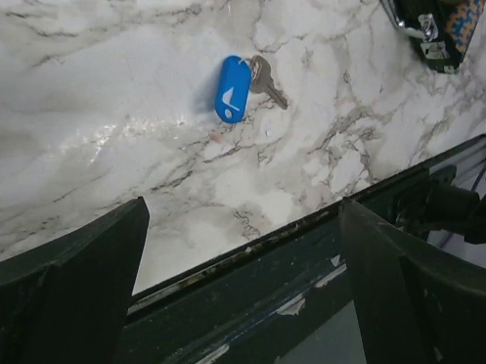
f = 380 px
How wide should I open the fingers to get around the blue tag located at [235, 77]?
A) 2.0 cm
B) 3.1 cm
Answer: A
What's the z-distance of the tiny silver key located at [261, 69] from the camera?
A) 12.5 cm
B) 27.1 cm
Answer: B
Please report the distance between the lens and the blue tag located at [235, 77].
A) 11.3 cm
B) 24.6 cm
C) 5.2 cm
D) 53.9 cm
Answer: B
